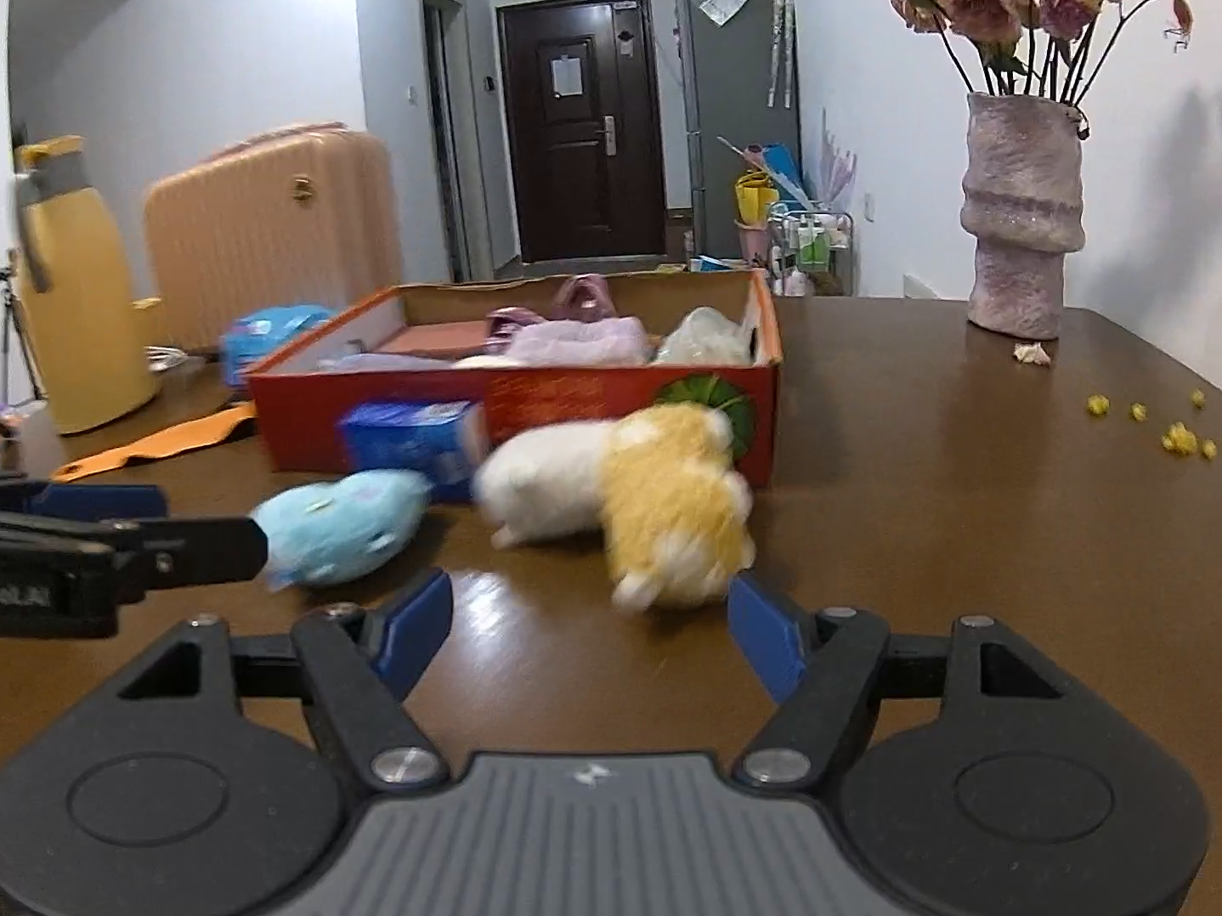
### Should the photographer's focus distance for the blue pack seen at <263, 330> be set nearer or farther compared with that for the yellow plush seen at <675, 510>?
[a] farther
[b] nearer
a

### Suppose a depth-based mist overlay is applied to the picture. Which of the blue pack or the yellow plush seen at <675, 510> would be hidden more by the mist?
[a] the yellow plush
[b] the blue pack
b

### Would moving the yellow plush seen at <675, 510> rightward in the camera view bring it horizontally closer to the blue pack?
[a] no
[b] yes
a

### If the picture were rotated 90 degrees clockwise, would the blue pack appear below or above the yellow plush seen at <675, 510>?
[a] below
[b] above
b

### With x increasing rightward, is the step dx from the image centre to the peach suitcase seen at <287, 218> positive?
[a] yes
[b] no
b

### If you index the photo as a matrix with rows counted from the top, does the white plush seen at <538, 487> sit in a later row than the blue pack?
[a] yes
[b] no
a

